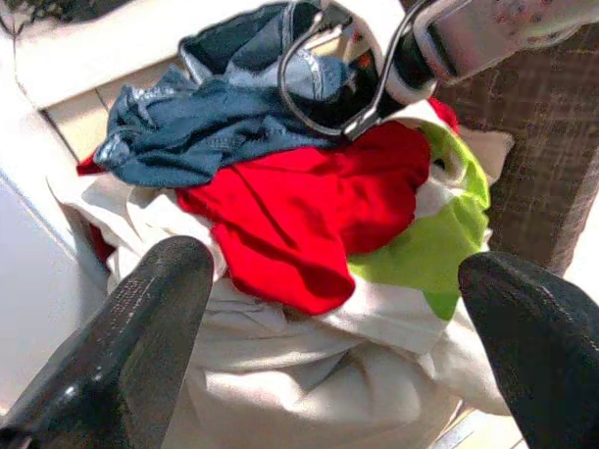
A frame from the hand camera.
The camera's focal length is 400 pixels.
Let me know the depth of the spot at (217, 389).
0.299m
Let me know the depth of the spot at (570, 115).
0.403m
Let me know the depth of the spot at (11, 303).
0.298m
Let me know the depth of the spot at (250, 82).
0.428m
